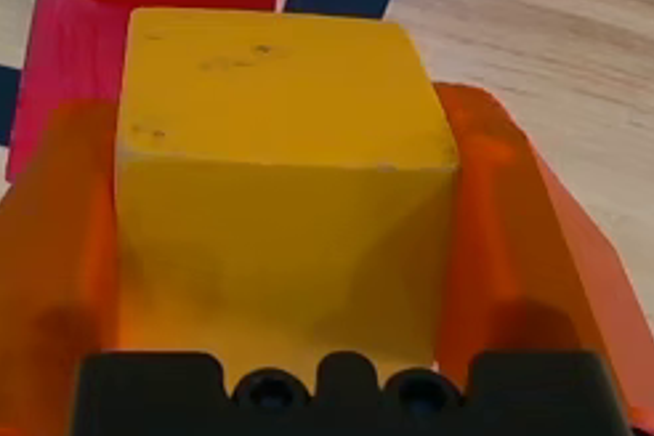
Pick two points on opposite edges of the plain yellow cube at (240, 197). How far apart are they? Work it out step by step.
Physical span ≈ 3.9 cm
Edges: (118, 193), (450, 205)
Apparent span = √((450 − 118)² + (205 − 193)²) = 332 px
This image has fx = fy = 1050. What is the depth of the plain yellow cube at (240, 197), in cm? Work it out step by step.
Distance from the camera = focal length × physical span / apparent span = 1050 × 3.9 / 332 = 12.3 cm
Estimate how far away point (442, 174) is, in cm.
12.1
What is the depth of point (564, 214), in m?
0.11
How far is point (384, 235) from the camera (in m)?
0.12
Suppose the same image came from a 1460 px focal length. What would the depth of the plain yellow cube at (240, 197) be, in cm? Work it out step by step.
Distance from the camera = focal length × physical span / apparent span = 1460 × 3.9 / 332 = 17.2 cm
